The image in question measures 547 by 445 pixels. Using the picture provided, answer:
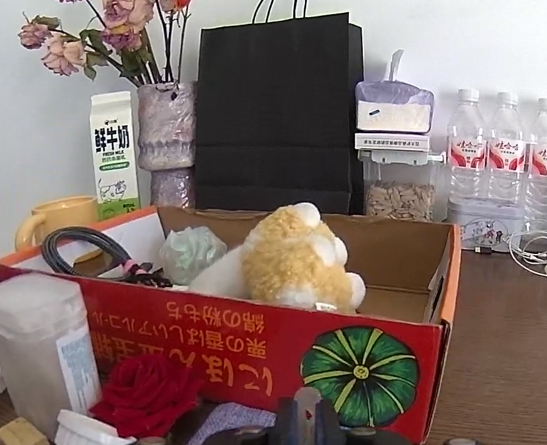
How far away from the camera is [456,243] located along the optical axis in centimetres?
31.8

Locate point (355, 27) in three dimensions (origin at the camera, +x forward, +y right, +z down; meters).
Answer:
(0.634, 0.117, -0.298)

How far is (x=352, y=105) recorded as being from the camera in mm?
618

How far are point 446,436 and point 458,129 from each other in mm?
538

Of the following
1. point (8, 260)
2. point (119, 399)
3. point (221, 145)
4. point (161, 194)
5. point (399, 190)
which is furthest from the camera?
point (161, 194)

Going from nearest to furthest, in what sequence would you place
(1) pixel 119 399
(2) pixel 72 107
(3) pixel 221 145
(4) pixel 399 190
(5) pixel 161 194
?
(1) pixel 119 399 → (4) pixel 399 190 → (3) pixel 221 145 → (5) pixel 161 194 → (2) pixel 72 107

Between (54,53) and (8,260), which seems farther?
(54,53)

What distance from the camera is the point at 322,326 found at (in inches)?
8.19

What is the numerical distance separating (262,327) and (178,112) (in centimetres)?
57.8

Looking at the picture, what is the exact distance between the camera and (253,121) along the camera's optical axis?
0.685 meters

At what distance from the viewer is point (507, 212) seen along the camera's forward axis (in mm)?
554

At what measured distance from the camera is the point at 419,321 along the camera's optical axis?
0.354m

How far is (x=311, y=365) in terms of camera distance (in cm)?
21.5

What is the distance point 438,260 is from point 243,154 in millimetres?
386

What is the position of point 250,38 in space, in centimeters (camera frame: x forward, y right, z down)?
(67.2, -3.8, -29.0)

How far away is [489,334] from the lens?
1.075 feet

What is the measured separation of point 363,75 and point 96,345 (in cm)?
56.9

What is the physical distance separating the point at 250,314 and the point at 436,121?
57.0 centimetres

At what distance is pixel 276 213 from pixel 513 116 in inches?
19.98

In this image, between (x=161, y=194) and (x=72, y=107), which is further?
(x=72, y=107)

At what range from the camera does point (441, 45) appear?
0.654 metres

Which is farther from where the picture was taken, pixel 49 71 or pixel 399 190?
pixel 49 71

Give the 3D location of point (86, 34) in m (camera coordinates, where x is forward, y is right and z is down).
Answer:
(0.713, -0.331, -0.346)
